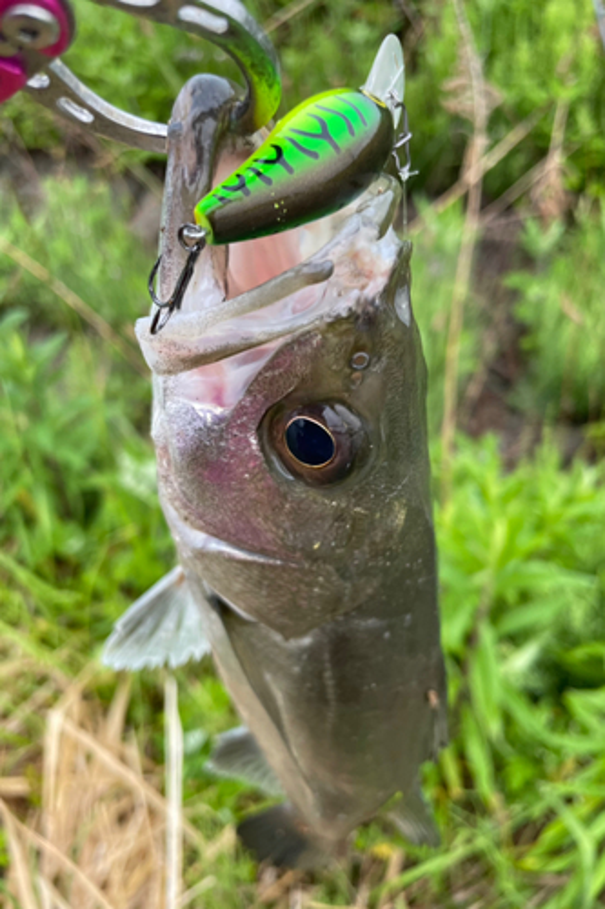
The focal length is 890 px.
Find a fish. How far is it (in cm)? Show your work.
Pixel: (295, 508)
Edge pixels: (224, 82), (333, 857)
Apparent size = √((333 - 224)² + (857 - 82)²) = 783 px
Actual size ≈ 19.5 cm
Depth = focal length × actual size / apparent size = 890 × 19.5 / 783 = 22.2 cm
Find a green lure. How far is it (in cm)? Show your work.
Pixel: (300, 169)
Edge pixels: (151, 297), (402, 82)
Apparent size = √((402 - 151)² + (297 - 82)²) = 330 px
Actual size ≈ 6.1 cm
Depth = focal length × actual size / apparent size = 890 × 6.1 / 330 = 16.5 cm
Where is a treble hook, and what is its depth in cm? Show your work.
Pixel: (182, 277)
Edge pixels: (153, 333), (197, 226)
Apparent size = √((197 - 153)² + (333 - 226)²) = 116 px
Actual size ≈ 2.2 cm
Depth = focal length × actual size / apparent size = 890 × 2.2 / 116 = 16.9 cm
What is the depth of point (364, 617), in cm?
24.7
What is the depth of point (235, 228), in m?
0.16
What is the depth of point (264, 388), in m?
0.20
